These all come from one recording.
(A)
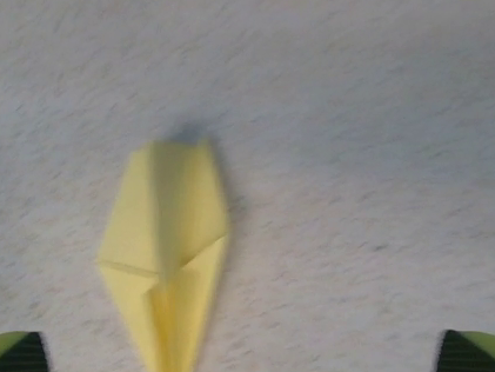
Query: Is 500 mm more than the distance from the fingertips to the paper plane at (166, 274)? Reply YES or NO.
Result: YES.
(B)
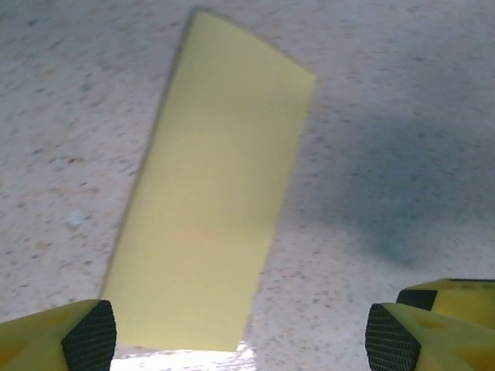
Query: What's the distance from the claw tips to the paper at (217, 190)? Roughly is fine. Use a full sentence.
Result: The distance from the fingertips to the paper at (217, 190) is 143 mm.
